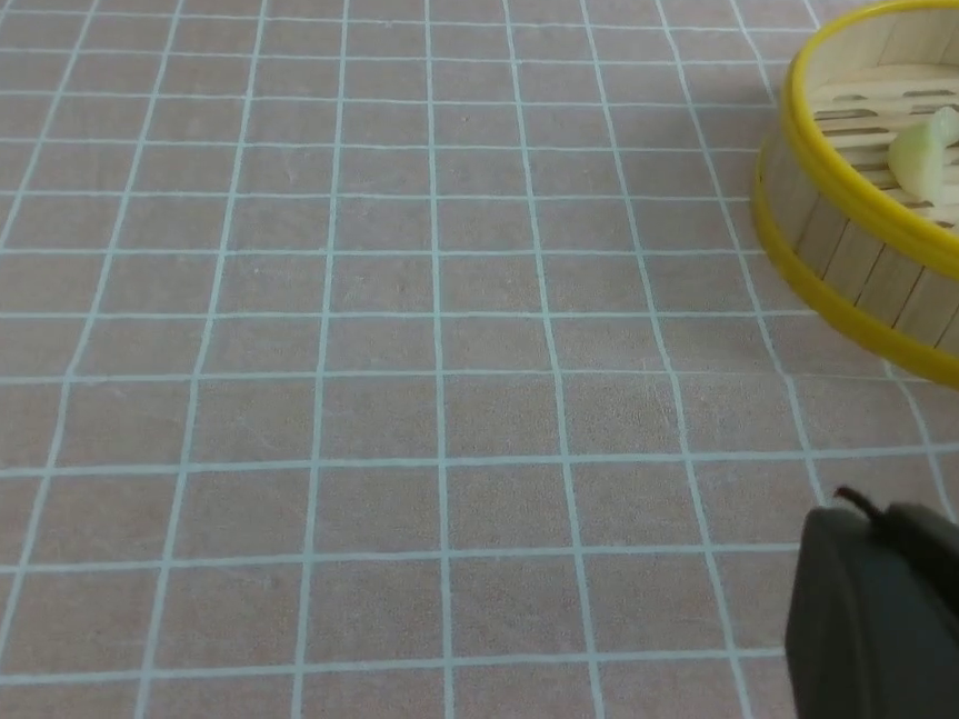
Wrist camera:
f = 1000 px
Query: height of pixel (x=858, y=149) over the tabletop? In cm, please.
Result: 2.8 centimetres
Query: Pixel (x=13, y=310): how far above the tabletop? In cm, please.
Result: 0.0 centimetres
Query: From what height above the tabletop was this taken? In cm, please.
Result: 31.5 centimetres
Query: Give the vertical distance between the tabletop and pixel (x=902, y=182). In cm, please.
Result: 3.0 centimetres
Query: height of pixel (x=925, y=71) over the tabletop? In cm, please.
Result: 2.9 centimetres
